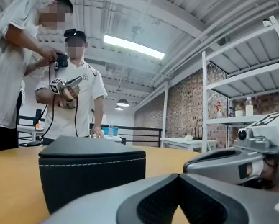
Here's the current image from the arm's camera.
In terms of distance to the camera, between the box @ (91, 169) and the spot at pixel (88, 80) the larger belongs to the spot at pixel (88, 80).
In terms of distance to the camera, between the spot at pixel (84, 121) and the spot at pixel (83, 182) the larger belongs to the spot at pixel (84, 121).
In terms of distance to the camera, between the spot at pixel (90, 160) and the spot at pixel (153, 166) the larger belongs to the spot at pixel (153, 166).
